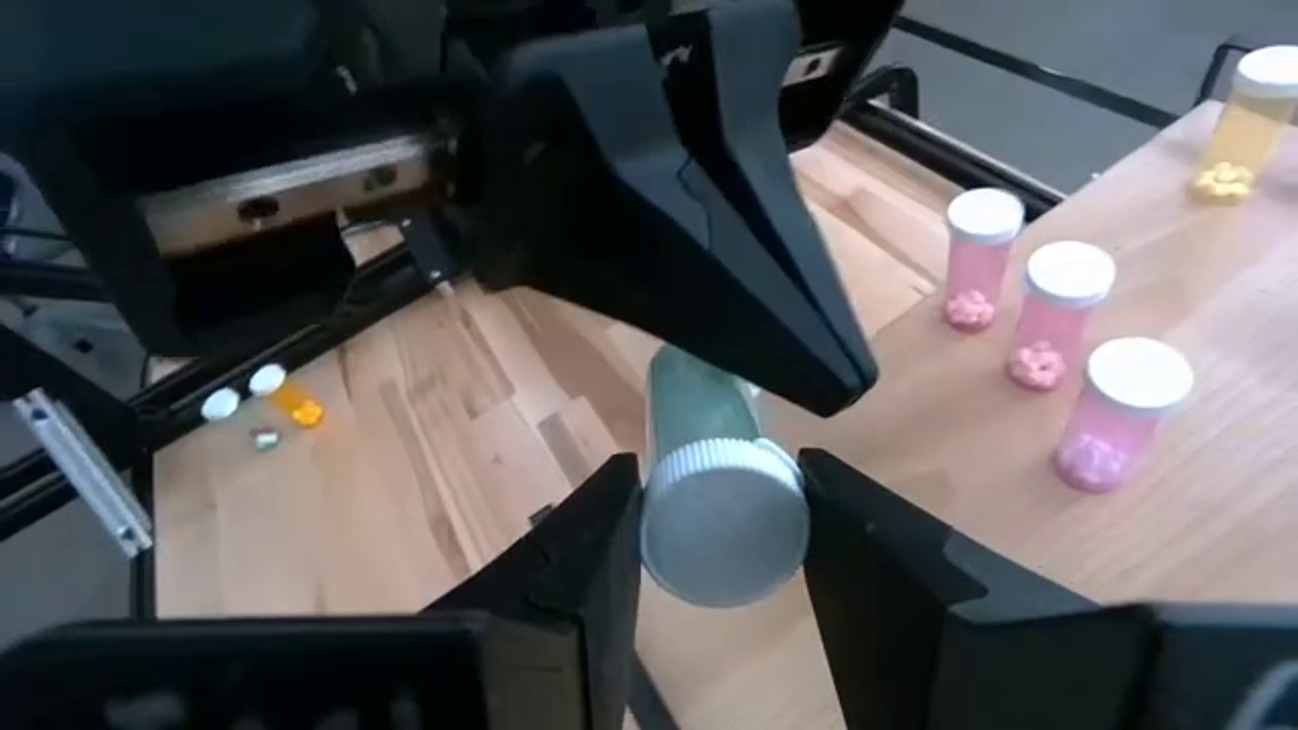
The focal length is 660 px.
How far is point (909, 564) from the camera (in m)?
0.067
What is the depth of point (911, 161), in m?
0.591
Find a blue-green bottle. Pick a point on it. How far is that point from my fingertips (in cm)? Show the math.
Where the fingertips would meet: at (725, 477), depth ≈ 10.9 cm
Blue-green bottle: at (714, 487), depth ≈ 9.3 cm
Forward = object depth − fingertip depth = 9.3 − 10.9 = -1.6 cm
Right of the fingertips ≈ -0.3 cm
Down from the fingertips ≈ -0.1 cm
Straight-line distance = √(forward² + right² + down²) = √((-1.6)² + (-0.3)² + (-0.1)²) = 1.6 cm
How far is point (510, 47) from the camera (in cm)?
11.2
